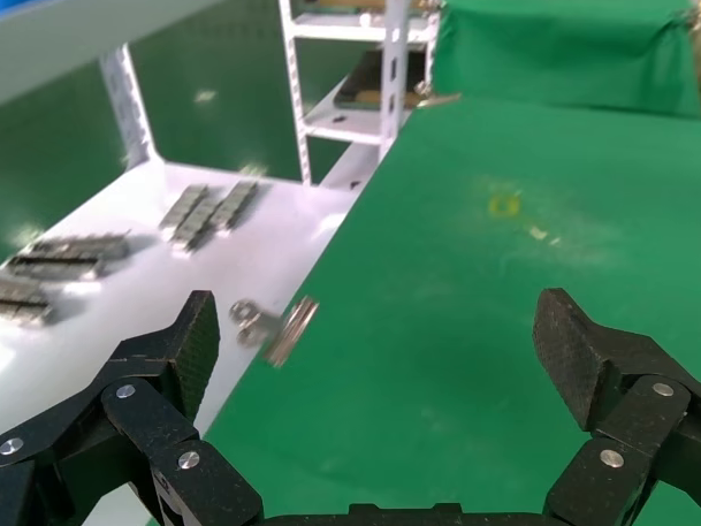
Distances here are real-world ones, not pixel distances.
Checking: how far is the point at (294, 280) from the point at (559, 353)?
533 mm.
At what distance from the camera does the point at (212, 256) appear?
700 mm.
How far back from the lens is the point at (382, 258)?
495 mm.
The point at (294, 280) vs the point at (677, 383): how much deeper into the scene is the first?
552 mm.
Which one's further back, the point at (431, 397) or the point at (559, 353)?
The point at (431, 397).
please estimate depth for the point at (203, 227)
728 mm.
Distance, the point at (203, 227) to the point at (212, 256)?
55 mm.
